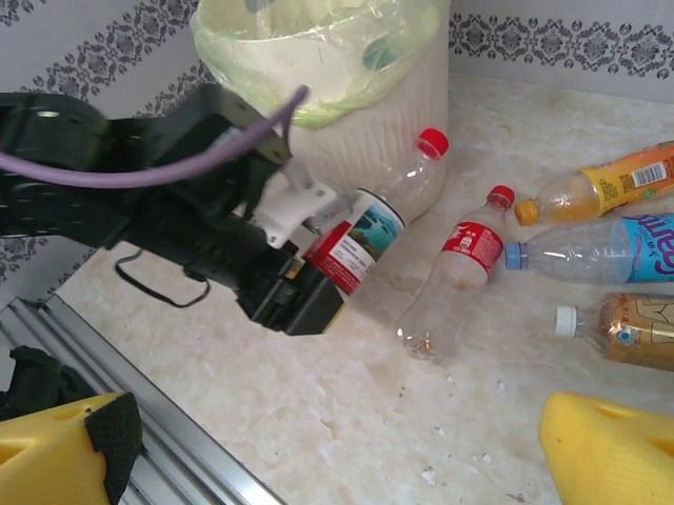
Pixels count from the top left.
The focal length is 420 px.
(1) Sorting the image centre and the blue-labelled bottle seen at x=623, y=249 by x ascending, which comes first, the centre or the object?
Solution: The centre
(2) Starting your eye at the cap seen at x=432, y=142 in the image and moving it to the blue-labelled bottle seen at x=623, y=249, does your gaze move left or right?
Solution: Right
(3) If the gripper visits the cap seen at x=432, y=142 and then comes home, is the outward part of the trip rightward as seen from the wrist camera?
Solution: Yes
